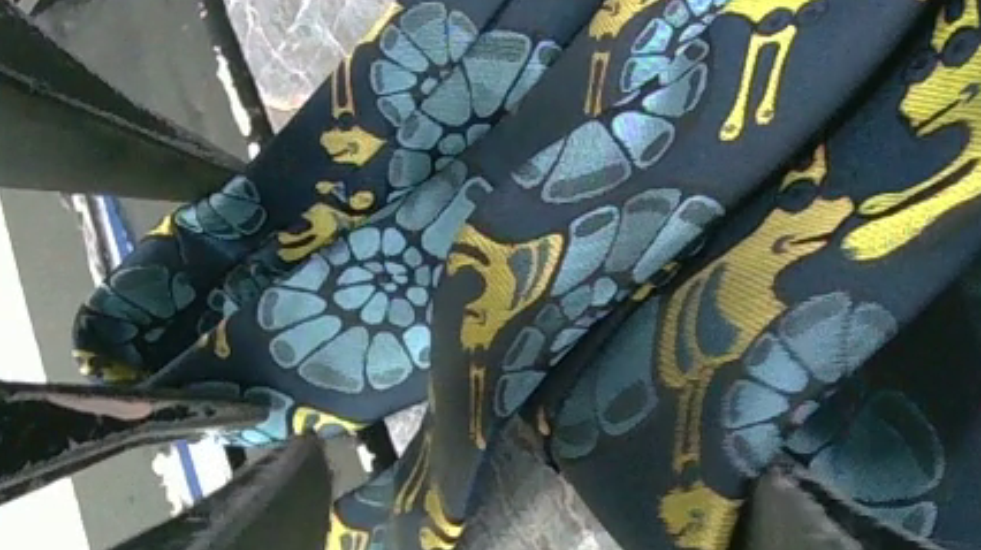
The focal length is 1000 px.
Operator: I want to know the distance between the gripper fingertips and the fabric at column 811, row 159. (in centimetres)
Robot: 6.0 centimetres
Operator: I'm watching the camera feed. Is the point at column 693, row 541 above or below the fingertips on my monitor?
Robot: below
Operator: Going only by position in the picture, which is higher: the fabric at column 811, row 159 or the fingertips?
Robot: the fabric at column 811, row 159
